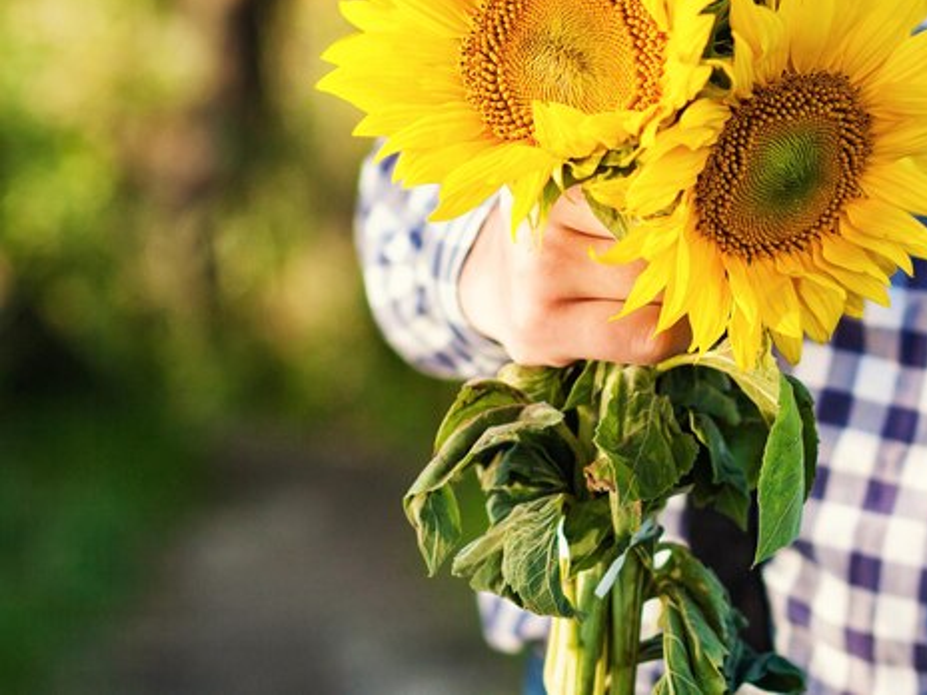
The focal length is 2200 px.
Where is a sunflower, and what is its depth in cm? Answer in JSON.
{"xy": [806, 154], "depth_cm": 85.5}
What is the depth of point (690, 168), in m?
0.822
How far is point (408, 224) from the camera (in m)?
1.165
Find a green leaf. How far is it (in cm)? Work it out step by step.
Pixel: (782, 480)
Opposite edges: (772, 554), (788, 380)
Size in the image = √((788 - 772)² + (554 - 380)²) = 175 px
Real size ≈ 7.0 cm
Depth = focal length · real size / size in the image = 2200 · 7.0 / 175 = 88.0 cm
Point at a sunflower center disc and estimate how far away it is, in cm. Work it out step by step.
Pixel: (560, 44)
Opposite edges: (460, 68), (654, 22)
Size in the image = √((654 - 460)² + (68 - 22)²) = 199 px
Real size ≈ 7.7 cm
Depth = focal length · real size / size in the image = 2200 · 7.7 / 199 = 85.1 cm
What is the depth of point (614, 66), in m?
0.840
